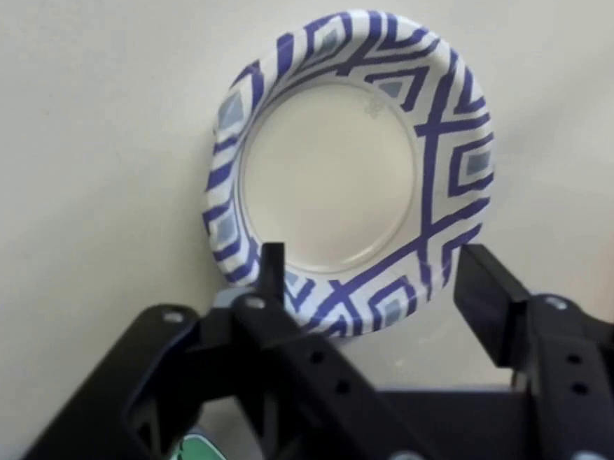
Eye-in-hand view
please estimate depth for the spot at pixel [589, 389]
Measure in millimetres. A rough figure will do. Digits only.
Answer:
92
Tell me how far into the scene the spot at pixel [493, 271] sits, measured from the camera. Measure in millimetres. A rough figure will do. Digits only.
Answer:
147
quick q: the spot at pixel [496, 305] farther from cam than the spot at pixel [311, 247]? Return a boolean.
Answer:
False
The spot at pixel [553, 419] and the spot at pixel [64, 76]: which of them is farther from the lens?
Answer:
spot at pixel [64, 76]
How far into the scene is the spot at pixel [24, 165], counting from the camera? Measure in millimetres. A rough figure will do. Digits only.
Answer:
208
